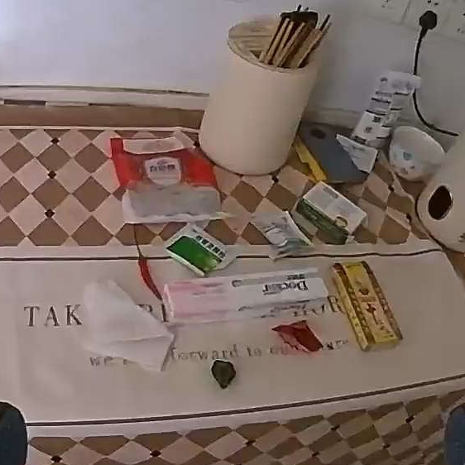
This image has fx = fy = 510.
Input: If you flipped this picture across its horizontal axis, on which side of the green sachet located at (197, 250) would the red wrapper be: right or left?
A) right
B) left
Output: A) right
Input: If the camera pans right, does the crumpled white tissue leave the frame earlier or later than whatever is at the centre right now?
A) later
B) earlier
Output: B) earlier
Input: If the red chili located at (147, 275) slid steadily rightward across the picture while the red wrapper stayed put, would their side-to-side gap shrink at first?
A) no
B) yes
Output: B) yes
